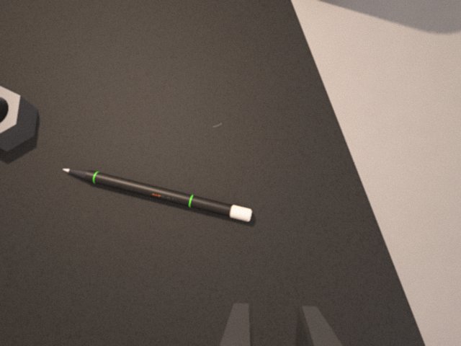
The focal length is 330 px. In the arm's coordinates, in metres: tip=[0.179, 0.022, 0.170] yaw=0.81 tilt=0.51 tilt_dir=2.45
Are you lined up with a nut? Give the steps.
Nut: at (16, 120)
Spot straight below the gripper: (259, 297)
Error right in the picture: about -0.170 m
Error up in the picture: about 0.109 m
Picture right, in the arm's axes = (cos(yaw), sin(yaw)) = (cos(0.81), sin(0.81)) = (0.689, 0.724)
Picture up, in the arm's axes = (-sin(yaw), cos(yaw)) = (-0.724, 0.689)
Move = error right * picture right + error up * picture up = -0.170 * (0.689, 0.724) + 0.109 * (-0.724, 0.689) = (-0.196, -0.048) m
Target = tip + move = (0.179, 0.022) + (-0.196, -0.048) = (-0.017, -0.026) m
Distance to move = sqrt((-0.196)^2 + (-0.048)^2) = 0.202 m
Lined up (within 0.02 m)? 0.202 >= 0.02, so no
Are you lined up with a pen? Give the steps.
Pen: at (164, 194)
Spot straight below the gripper: (259, 297)
Error right in the picture: about -0.064 m
Error up in the picture: about 0.062 m
Picture right, in the arm's axes = (cos(yaw), sin(yaw)) = (cos(0.81), sin(0.81)) = (0.689, 0.724)
Picture up, in the arm's axes = (-sin(yaw), cos(yaw)) = (-0.724, 0.689)
Move = error right * picture right + error up * picture up = -0.064 * (0.689, 0.724) + 0.062 * (-0.724, 0.689) = (-0.089, -0.004) m
Target = tip + move = (0.179, 0.022) + (-0.089, -0.004) = (0.090, 0.018) m
Distance to move = sqrt((-0.089)^2 + (-0.004)^2) = 0.089 m
Lined up (within 0.02 m)? 0.089 >= 0.02, so no
